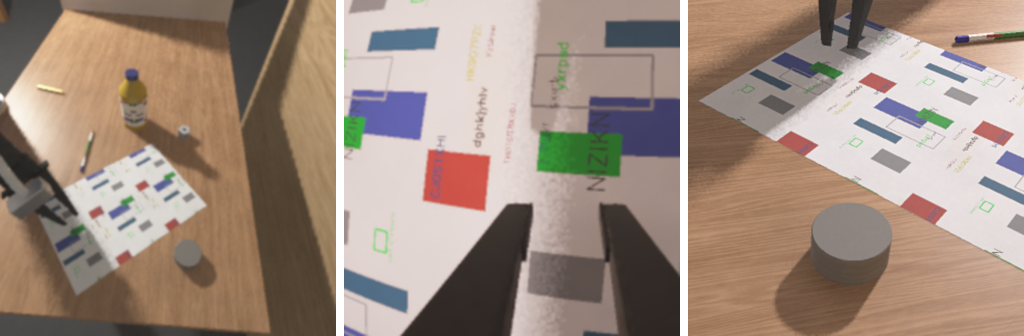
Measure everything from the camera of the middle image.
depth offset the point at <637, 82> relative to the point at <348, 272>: -40 millimetres
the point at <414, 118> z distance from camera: 157 millimetres
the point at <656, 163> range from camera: 122 millimetres
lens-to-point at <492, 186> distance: 142 millimetres
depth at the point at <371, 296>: 160 millimetres
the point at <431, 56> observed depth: 156 millimetres
